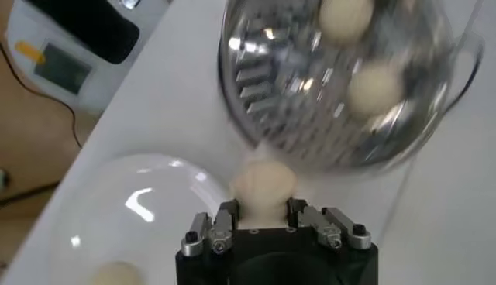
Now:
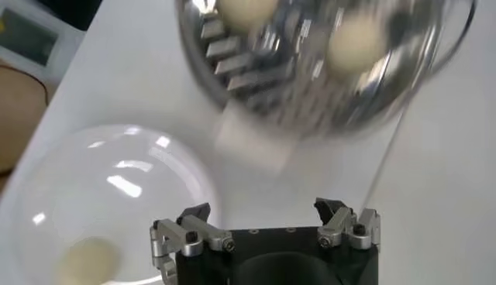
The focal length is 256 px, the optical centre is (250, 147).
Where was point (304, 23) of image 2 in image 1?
[327, 71]
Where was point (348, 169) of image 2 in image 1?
[363, 201]
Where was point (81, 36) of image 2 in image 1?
[112, 69]
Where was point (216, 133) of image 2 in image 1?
[239, 164]
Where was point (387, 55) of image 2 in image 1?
[402, 102]
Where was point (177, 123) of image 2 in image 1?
[203, 154]
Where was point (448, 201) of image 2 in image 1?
[464, 237]
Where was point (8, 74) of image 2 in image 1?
[41, 101]
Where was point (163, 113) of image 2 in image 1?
[192, 144]
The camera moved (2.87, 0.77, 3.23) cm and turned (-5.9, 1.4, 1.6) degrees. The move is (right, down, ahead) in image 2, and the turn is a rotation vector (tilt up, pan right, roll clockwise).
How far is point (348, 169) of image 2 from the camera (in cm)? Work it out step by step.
Same point in image 1: (363, 201)
Lens distortion: small
Corrected for the turn = (363, 201) rotated by (5.9, -1.4, -1.6) degrees = (355, 171)
Parallax in x = 355 - 348 = 7 px, too small to triangulate
Depth by eye ≈ 52.6 cm
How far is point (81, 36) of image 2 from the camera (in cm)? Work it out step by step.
Same point in image 1: (112, 69)
Lens distortion: small
Corrected for the turn = (112, 69) rotated by (5.9, -1.4, -1.6) degrees = (96, 42)
Parallax in x = 96 - 81 = 15 px
Pixels from centre = 96 - 250 = -154 px
Depth = (focal length · move right - pixels from centre · move ahead) / parallax = (256 · 2.87 - (-154) · 3.23) / 15 = (734.72 - (-497.42)) / 15 = 1232.14 / 15 = 82.1 cm
